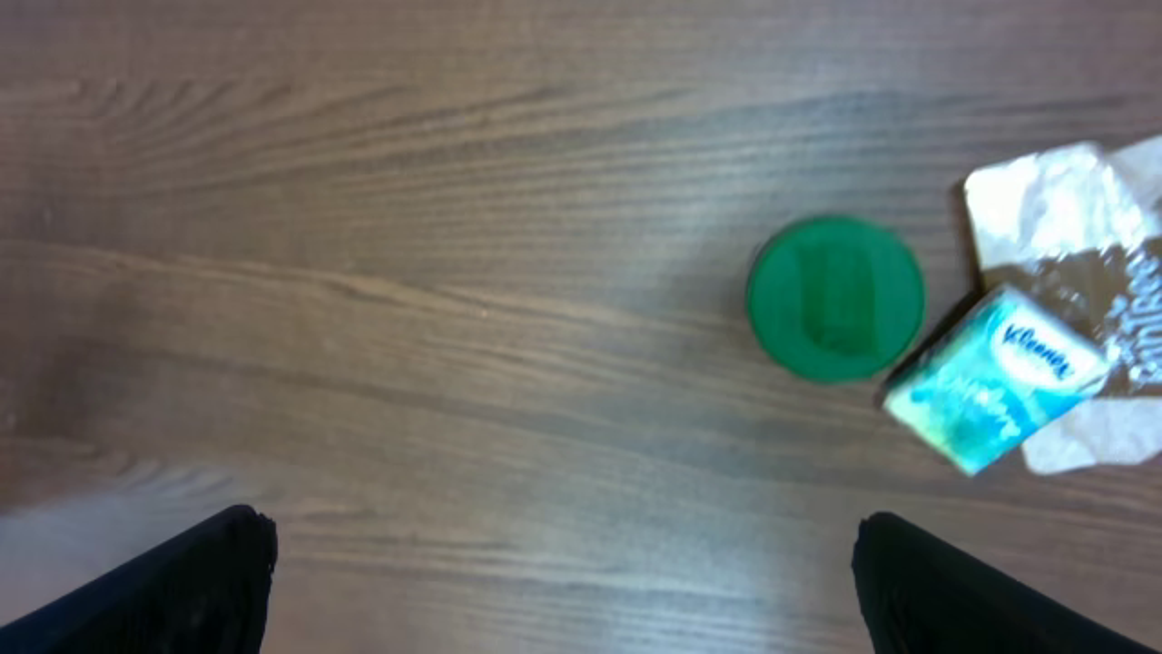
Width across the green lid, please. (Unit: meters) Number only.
0.064

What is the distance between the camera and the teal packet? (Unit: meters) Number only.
0.255

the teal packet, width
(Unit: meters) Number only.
0.075

